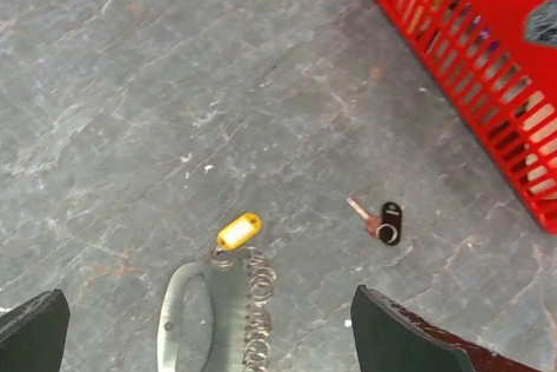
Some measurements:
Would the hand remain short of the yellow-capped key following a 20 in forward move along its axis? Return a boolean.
false
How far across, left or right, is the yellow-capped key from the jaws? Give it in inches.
1.2 in to the right
